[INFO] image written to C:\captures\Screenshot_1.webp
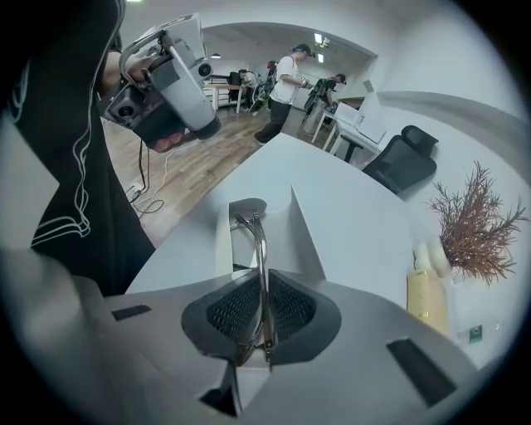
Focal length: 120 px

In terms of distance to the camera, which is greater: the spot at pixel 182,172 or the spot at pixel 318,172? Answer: The spot at pixel 182,172 is the farther one.
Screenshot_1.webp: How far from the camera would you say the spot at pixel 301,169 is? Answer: That's 10.8 in.
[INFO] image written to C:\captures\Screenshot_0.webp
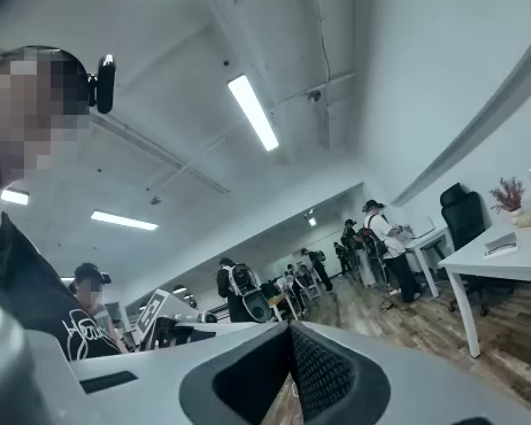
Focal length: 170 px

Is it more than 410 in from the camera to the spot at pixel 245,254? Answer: no
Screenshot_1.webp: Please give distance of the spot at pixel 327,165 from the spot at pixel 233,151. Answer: Just about 64.9 in.
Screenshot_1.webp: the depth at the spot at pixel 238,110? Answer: 115.1 in, roughly.
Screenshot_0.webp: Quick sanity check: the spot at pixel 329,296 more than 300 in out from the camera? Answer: no
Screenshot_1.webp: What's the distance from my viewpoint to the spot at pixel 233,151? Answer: The depth is 66.1 in.
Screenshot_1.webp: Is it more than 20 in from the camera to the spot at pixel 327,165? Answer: no
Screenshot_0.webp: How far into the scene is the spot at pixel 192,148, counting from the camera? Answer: Close to 106.3 in.
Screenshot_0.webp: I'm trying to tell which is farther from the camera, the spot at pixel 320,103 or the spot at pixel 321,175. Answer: The spot at pixel 321,175, it's more distant.
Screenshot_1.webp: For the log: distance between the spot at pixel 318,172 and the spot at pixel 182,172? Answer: Somewhere around 57.1 in.
